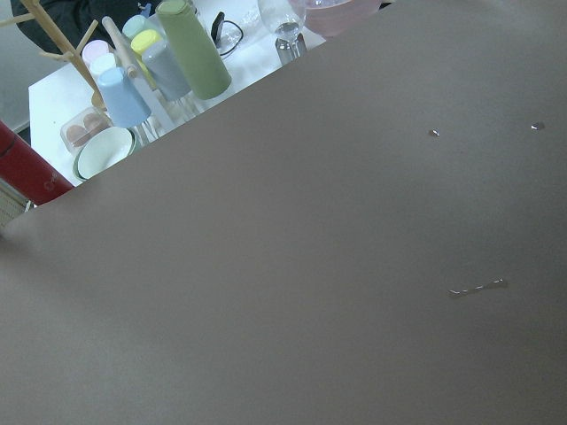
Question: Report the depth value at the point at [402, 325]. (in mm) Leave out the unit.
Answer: 383

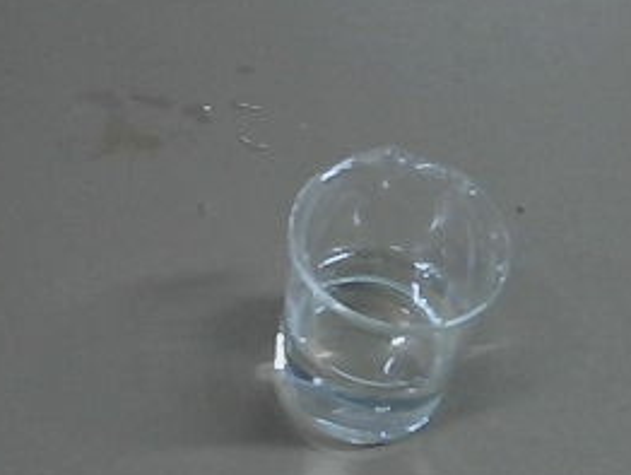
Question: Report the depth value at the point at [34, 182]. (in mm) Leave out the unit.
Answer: 320

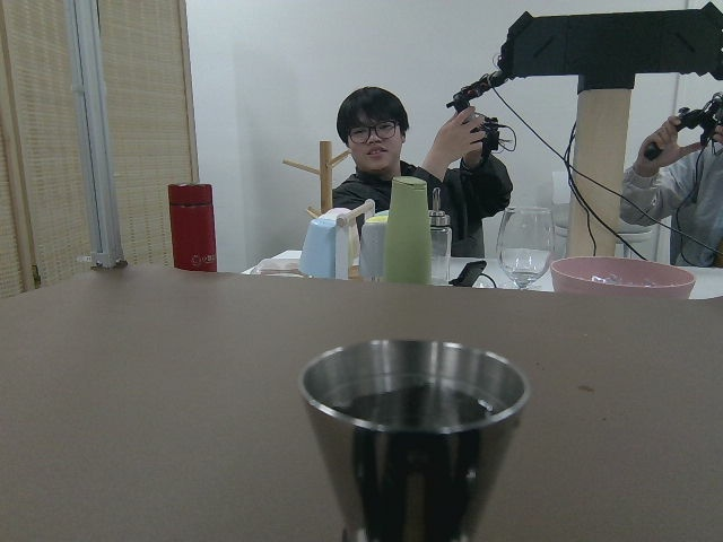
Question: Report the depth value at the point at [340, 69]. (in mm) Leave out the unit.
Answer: 2459

